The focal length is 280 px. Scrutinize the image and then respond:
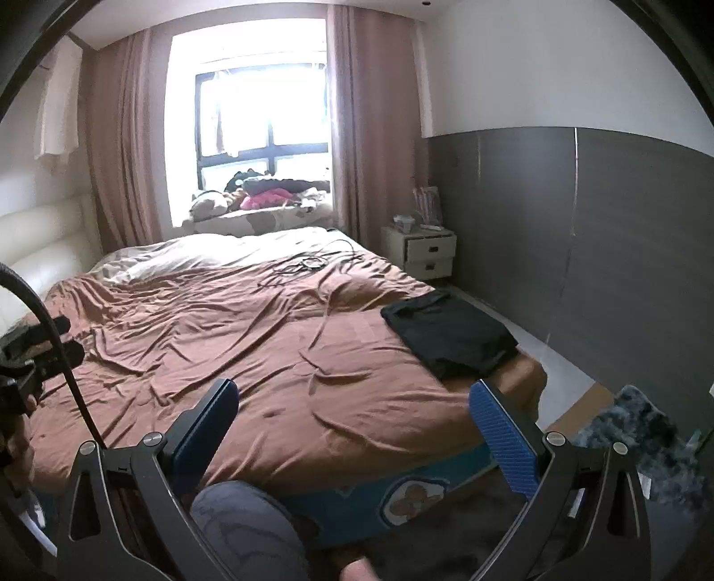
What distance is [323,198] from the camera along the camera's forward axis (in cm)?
146.1

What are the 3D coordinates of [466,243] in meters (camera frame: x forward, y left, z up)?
(1.437, -0.592, 0.334)

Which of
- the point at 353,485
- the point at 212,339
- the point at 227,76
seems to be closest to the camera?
the point at 353,485

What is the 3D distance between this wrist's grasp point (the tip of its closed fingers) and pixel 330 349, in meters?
0.383

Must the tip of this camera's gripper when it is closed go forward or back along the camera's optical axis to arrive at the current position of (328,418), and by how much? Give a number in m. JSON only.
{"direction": "forward", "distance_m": 0.232}

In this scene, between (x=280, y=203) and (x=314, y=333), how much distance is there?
1.101 metres

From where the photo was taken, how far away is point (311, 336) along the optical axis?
1.802ft

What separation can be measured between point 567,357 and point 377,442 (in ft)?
3.293

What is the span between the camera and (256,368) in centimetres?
45.7

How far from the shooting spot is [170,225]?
116.5cm

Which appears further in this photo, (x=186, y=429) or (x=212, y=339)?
(x=212, y=339)

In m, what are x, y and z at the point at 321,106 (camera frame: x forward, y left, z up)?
(1.597, 0.229, 1.353)

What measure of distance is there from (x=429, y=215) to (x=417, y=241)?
268 millimetres

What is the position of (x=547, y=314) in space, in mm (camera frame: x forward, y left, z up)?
(991, -791, -34)

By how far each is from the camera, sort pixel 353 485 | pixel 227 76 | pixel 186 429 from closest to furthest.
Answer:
pixel 186 429
pixel 353 485
pixel 227 76

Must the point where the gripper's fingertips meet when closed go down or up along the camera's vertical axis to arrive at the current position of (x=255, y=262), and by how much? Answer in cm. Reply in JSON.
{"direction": "up", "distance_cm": 18.1}

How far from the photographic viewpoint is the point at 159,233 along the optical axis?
3.770ft

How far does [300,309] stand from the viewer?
25.22 inches

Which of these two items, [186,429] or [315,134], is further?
[315,134]

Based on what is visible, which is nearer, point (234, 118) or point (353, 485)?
point (353, 485)

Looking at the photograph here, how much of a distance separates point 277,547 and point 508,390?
38.5cm

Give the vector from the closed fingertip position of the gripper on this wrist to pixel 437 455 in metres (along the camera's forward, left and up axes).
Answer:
(0.220, -0.113, -0.170)

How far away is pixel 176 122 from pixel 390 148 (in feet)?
4.141

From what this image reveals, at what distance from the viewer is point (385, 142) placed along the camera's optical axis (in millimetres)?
1442

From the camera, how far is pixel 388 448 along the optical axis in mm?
324

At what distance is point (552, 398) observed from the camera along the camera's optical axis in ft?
2.478
